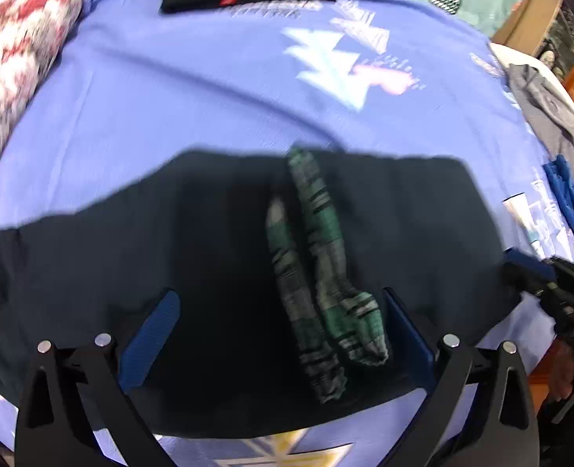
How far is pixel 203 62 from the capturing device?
19.3cm

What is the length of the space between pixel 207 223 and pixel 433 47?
1.649 feet

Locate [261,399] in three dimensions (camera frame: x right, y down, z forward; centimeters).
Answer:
(-1.1, 7.9, 9.5)

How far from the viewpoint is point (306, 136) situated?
0.184 metres

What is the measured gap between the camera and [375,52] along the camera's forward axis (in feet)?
0.815

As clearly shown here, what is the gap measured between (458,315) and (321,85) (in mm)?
232

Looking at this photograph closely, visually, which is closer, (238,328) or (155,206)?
(238,328)

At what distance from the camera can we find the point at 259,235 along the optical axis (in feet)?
0.425

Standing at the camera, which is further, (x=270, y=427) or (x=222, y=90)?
(x=222, y=90)

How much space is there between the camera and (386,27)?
27.4 centimetres

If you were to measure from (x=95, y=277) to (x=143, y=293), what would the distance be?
3.9 cm

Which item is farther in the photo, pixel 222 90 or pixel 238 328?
pixel 222 90

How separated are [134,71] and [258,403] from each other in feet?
1.023

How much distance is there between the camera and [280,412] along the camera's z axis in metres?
0.093

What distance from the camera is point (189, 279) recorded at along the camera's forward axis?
0.118 m

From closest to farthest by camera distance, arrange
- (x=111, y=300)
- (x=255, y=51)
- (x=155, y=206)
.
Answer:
(x=111, y=300)
(x=155, y=206)
(x=255, y=51)

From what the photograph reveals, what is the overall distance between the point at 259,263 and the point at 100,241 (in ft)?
0.348

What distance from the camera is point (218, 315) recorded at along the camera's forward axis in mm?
113

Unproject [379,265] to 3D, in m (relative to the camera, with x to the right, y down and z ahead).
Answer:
(0.050, 0.018, 0.123)

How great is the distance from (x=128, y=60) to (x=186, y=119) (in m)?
0.146

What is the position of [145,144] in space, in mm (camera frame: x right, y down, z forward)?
(-116, -72, 164)

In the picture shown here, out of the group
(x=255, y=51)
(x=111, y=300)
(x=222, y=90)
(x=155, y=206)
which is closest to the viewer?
(x=111, y=300)

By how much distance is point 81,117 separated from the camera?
160 mm
